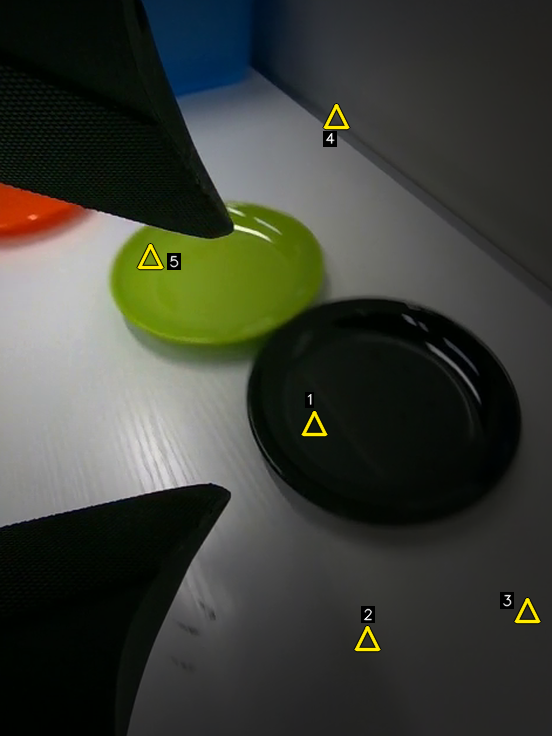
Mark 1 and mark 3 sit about 13 cm from each other.
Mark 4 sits 50 cm from the camera.
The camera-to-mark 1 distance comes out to 26 cm.
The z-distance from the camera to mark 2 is 20 cm.
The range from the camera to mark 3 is 20 cm.
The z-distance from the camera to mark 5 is 35 cm.
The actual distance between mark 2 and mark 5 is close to 29 cm.
